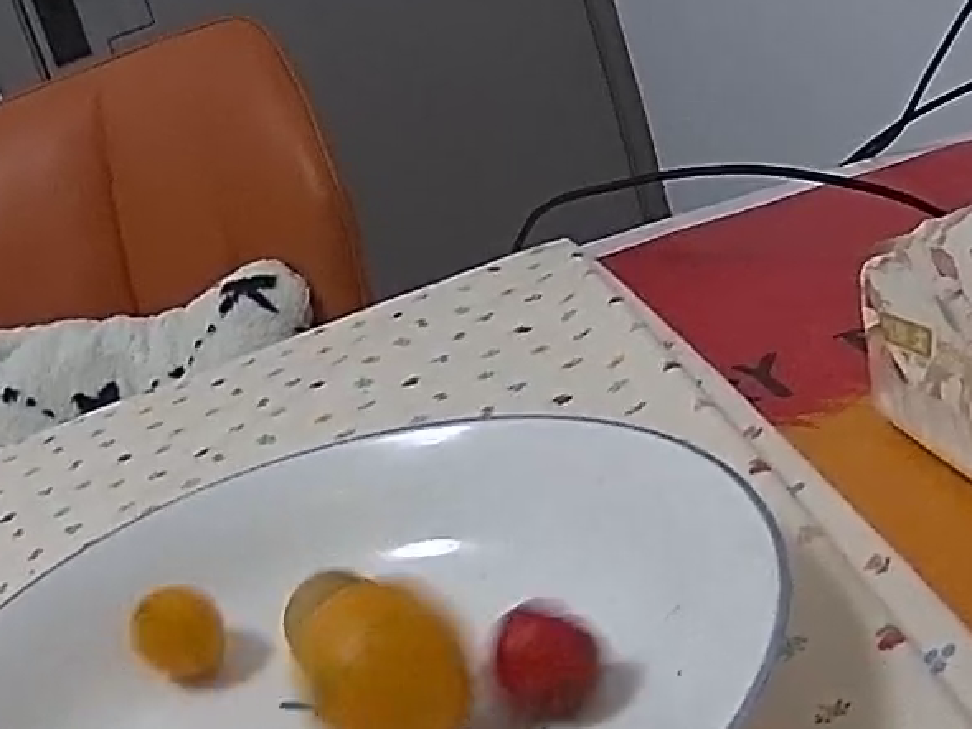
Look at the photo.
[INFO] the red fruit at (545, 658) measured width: 0.02 metres.
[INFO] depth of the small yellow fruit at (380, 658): 0.25 metres.
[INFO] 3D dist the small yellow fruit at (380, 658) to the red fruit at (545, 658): 0.04 metres.
